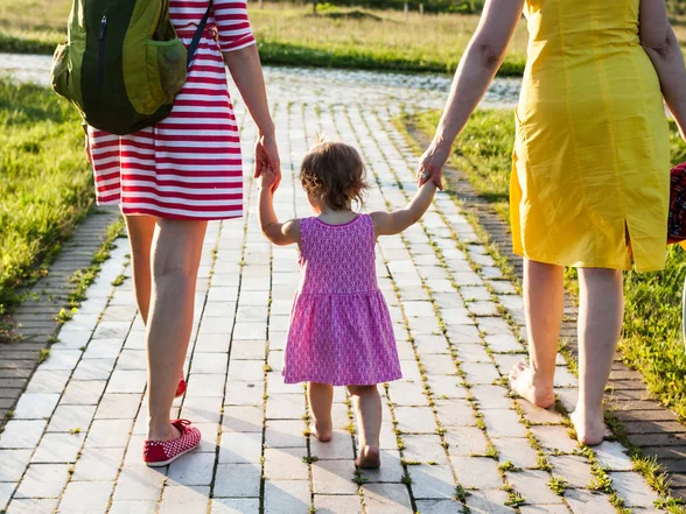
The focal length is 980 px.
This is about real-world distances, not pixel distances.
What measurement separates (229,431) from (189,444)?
236mm

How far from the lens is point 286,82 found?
15444 millimetres

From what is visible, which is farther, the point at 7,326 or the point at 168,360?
the point at 7,326

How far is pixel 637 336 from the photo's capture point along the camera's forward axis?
15.2 feet

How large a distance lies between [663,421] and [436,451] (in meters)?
0.95

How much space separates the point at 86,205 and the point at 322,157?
169 inches

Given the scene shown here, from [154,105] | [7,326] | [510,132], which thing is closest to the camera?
[154,105]

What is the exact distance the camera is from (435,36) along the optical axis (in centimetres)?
2594

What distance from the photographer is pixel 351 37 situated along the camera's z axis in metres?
24.1

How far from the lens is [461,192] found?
7.82 meters

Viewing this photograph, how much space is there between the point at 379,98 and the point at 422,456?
10.6m

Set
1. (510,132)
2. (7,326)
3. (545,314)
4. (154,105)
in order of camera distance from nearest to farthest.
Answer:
(154,105) → (545,314) → (7,326) → (510,132)

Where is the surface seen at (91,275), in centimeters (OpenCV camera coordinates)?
(-143, 11, 561)

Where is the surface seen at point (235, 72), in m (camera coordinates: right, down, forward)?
(-0.36, -0.61, 3.24)

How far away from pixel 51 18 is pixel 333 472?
29792mm

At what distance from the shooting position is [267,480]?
3287 mm

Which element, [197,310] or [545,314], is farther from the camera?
[197,310]

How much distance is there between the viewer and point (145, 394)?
157 inches

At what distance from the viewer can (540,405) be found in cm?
391

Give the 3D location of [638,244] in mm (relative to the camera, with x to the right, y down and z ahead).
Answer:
(1037, -45, 3456)

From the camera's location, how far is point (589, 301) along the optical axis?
11.7ft

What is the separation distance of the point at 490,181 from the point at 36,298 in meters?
4.13

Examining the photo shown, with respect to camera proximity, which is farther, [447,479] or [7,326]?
[7,326]
